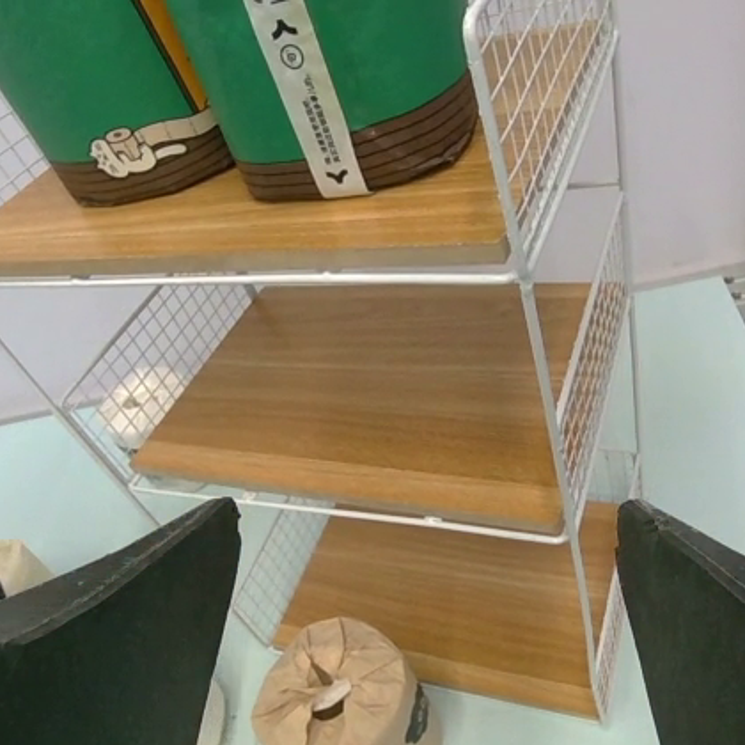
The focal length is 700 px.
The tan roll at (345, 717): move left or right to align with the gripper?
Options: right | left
right
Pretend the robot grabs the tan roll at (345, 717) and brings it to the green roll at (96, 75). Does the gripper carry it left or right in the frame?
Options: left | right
left
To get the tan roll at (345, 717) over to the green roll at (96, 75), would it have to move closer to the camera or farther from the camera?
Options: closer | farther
closer
